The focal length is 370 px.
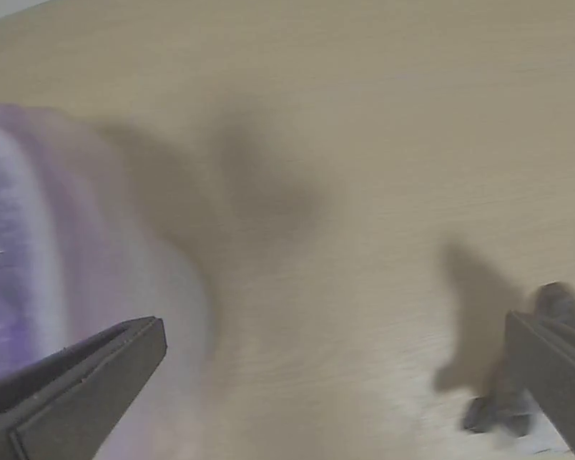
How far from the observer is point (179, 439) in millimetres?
364

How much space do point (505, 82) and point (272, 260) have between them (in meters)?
0.325

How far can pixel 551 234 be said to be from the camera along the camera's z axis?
12.86 inches

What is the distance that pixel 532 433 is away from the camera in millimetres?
256

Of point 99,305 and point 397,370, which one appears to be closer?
point 99,305

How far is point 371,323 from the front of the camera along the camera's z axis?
1.153ft

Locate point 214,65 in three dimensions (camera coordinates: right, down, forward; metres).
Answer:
(-0.093, -0.198, 0.425)

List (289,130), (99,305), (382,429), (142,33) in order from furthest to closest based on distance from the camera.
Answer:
(142,33) > (289,130) > (382,429) > (99,305)

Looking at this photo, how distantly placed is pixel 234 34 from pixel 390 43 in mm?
198

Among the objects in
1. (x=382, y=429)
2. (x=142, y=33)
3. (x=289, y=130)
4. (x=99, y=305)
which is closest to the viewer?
(x=99, y=305)

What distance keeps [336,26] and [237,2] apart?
146 millimetres

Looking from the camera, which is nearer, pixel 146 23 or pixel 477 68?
pixel 477 68

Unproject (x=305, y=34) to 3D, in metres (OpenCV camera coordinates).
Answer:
(0.020, -0.234, 0.408)

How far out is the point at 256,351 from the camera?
0.368 metres

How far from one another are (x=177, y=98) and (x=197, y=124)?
0.161ft

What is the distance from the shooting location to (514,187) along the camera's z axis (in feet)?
1.115

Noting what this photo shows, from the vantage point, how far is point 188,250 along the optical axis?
1.303 ft

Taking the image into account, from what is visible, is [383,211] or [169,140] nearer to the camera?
[383,211]

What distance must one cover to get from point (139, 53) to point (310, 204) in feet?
1.035

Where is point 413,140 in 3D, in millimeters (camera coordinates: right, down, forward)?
(132, -90, 367)

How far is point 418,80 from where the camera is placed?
374mm

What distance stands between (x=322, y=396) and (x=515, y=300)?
0.204m

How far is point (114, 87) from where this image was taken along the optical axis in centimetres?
44.7
